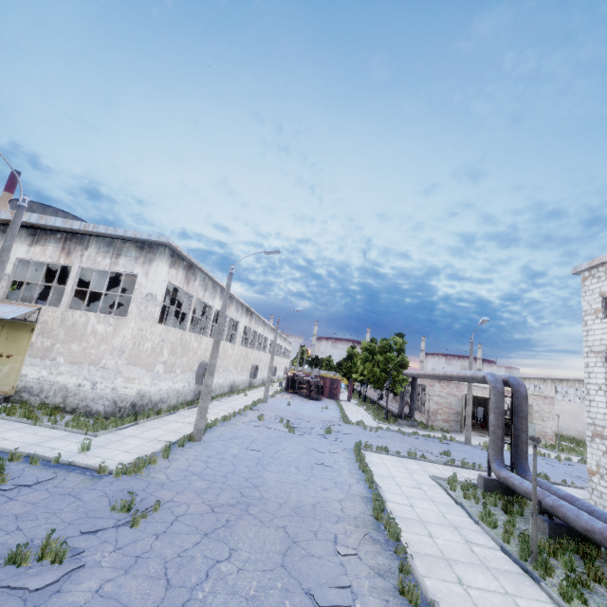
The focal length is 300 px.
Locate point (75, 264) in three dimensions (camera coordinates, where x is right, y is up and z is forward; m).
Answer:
(-13.40, 2.31, 17.83)

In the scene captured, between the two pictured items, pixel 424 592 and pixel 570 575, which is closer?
pixel 424 592

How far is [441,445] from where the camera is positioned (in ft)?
75.7

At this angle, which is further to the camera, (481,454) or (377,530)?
(481,454)

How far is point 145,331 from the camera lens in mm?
16703

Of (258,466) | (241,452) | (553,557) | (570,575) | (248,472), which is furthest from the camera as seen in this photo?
(241,452)

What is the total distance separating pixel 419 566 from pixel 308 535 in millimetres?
2760

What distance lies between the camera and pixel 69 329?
1698cm

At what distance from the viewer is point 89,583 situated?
5.36m

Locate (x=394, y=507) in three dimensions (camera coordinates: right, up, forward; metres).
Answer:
(3.13, -7.06, 10.48)

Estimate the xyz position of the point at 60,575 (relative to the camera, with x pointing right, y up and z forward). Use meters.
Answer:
(-4.21, -4.71, 5.26)

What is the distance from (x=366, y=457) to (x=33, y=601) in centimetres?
1430

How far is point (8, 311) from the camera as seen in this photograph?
16.3 metres

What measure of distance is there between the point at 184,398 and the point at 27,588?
18435mm

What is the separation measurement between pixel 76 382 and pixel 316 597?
53.7 feet

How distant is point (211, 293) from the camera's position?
82.3 feet

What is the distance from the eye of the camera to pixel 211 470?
11266mm

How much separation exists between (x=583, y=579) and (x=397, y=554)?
15.1ft

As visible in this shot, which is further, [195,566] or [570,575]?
[570,575]

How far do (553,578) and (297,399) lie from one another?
32.1 m

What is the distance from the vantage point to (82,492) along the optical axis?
836 cm

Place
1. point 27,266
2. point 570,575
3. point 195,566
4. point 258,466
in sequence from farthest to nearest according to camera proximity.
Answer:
point 27,266 > point 258,466 > point 570,575 > point 195,566

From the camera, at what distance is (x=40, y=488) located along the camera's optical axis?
8211 mm
